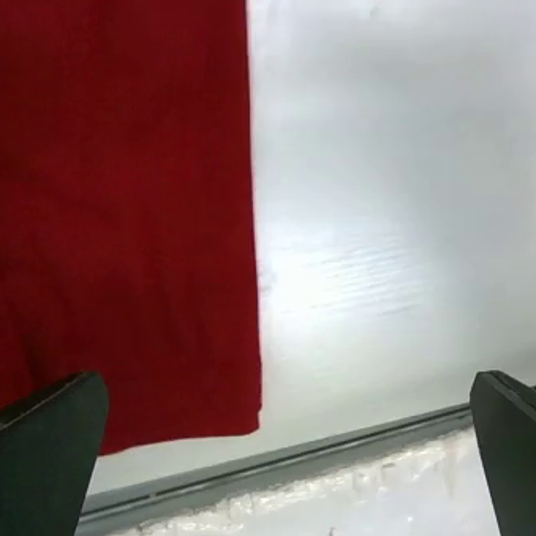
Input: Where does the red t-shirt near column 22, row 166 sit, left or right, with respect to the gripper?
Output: left
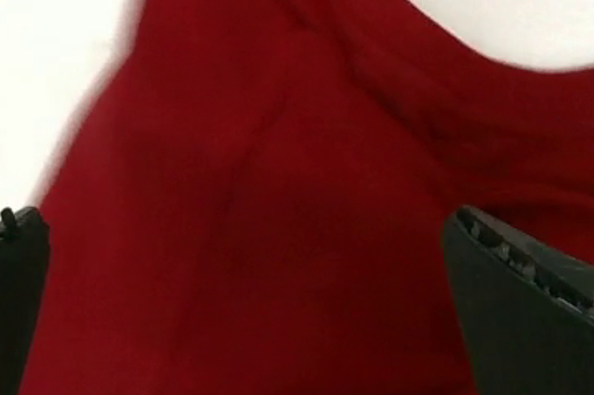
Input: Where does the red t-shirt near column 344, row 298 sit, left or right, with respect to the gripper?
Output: right
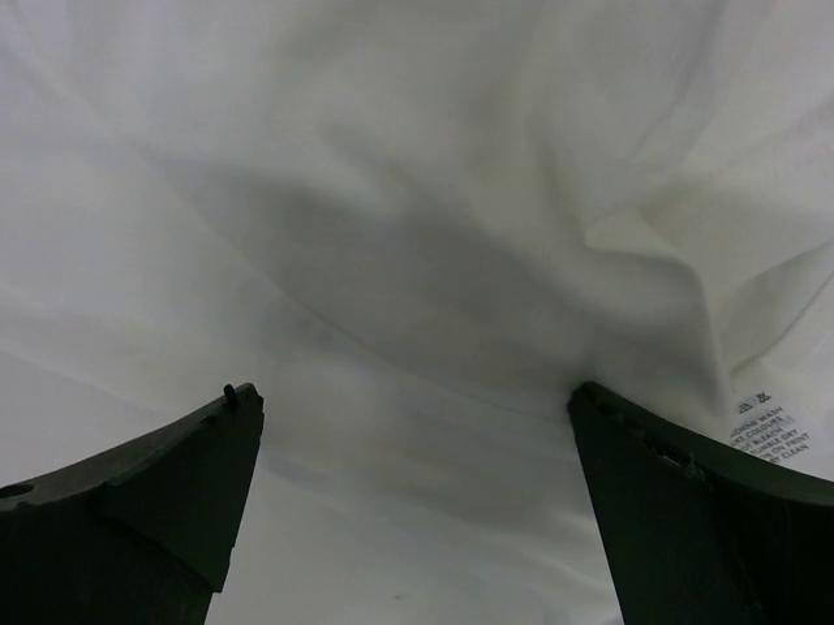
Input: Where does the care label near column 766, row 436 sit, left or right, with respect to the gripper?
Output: right
